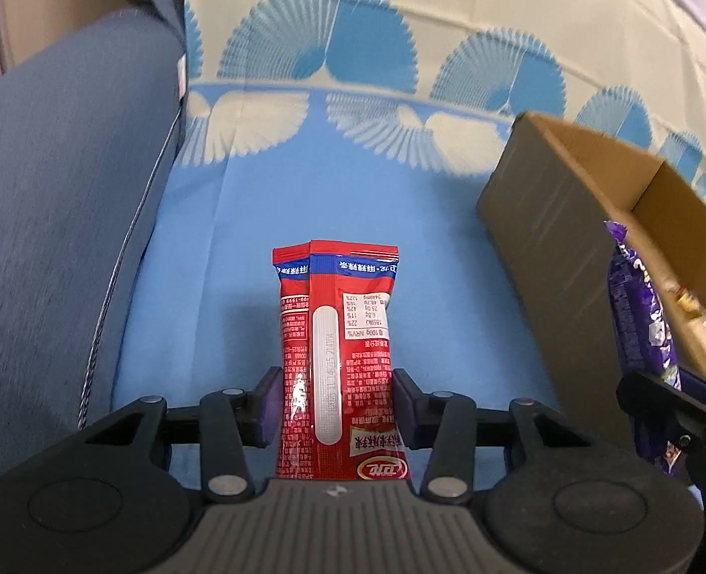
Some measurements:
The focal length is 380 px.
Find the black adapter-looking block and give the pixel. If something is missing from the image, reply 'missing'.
missing
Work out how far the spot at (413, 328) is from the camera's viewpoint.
28.1 cm
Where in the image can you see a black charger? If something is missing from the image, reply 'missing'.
missing
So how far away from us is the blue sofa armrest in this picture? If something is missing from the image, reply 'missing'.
13.2 cm
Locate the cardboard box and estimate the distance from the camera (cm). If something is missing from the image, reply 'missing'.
(546, 218), 28.0 cm
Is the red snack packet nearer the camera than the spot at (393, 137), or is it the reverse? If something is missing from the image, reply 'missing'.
the red snack packet
